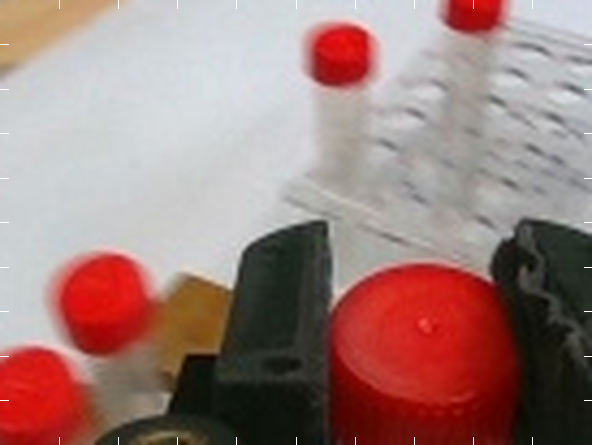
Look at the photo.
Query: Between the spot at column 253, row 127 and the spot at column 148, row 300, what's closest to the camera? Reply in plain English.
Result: For the spot at column 253, row 127 versus the spot at column 148, row 300, closer to the camera is the spot at column 148, row 300.
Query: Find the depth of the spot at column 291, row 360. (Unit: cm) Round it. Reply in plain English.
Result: The image puts the spot at column 291, row 360 at a depth of 8cm.
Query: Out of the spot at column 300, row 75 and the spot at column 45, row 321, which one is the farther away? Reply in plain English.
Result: Out of the spot at column 300, row 75 and the spot at column 45, row 321, the one further from the camera is the spot at column 300, row 75.
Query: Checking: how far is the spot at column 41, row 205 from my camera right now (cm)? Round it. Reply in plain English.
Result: The range from the camera to the spot at column 41, row 205 is 43cm.
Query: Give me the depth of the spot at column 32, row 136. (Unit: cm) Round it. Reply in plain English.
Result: Relative to the camera, the spot at column 32, row 136 sits at a depth of 47cm.
